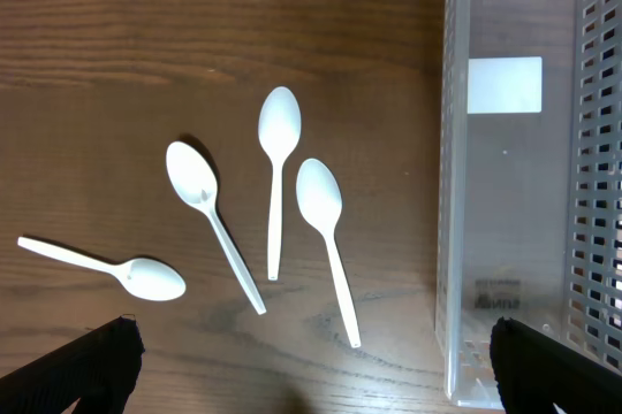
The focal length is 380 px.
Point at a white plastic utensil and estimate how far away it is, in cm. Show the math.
Pixel: (191, 176)
Edge pixels: (172, 144), (253, 279)
Apparent size = √((253 − 172)² + (279 − 144)²) = 157 px
True size ≈ 13.8 cm
Distance from the camera = focal length × true size ÷ apparent size = 380 × 13.8 ÷ 157 = 33.4 cm
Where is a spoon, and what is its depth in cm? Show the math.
Pixel: (317, 189)
Edge pixels: (311, 159), (345, 330)
Apparent size = √((345 − 311)² + (330 − 159)²) = 174 px
True size ≈ 15.2 cm
Distance from the camera = focal length × true size ÷ apparent size = 380 × 15.2 ÷ 174 = 33.2 cm
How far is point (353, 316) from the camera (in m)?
0.326
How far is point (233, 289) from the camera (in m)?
0.337
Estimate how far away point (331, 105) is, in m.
0.322
